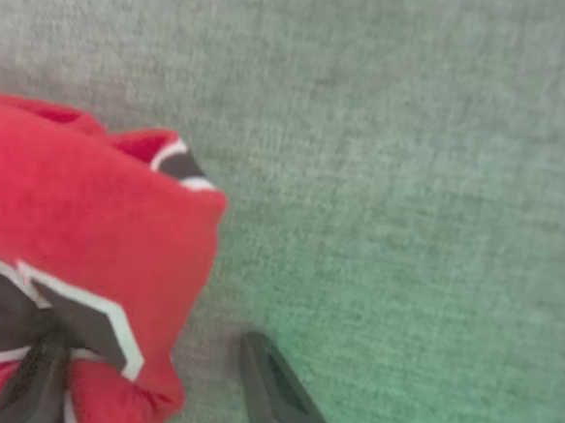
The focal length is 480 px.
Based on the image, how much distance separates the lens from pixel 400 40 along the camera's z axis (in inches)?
3.96

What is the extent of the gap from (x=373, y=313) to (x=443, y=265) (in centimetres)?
1.5

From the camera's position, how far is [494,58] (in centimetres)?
10.3

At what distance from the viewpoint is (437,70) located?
101mm

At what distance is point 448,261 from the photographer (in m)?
0.100

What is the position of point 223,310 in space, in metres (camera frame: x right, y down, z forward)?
(-0.011, 0.019, 0.092)

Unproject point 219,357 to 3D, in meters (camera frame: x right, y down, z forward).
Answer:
(-0.012, 0.029, 0.092)

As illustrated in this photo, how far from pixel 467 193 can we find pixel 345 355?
37 mm

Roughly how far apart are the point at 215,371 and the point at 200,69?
59mm

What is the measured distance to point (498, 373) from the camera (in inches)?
3.93

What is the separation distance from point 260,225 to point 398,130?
31 mm

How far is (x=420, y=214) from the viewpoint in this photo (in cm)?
9.9

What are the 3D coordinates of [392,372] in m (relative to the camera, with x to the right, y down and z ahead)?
(0.020, 0.031, 0.097)

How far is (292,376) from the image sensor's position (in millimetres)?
87

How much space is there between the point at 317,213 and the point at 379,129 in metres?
0.019

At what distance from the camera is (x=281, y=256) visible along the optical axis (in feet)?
0.310

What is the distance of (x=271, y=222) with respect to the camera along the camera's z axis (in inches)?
3.72

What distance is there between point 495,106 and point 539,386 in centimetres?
5.2
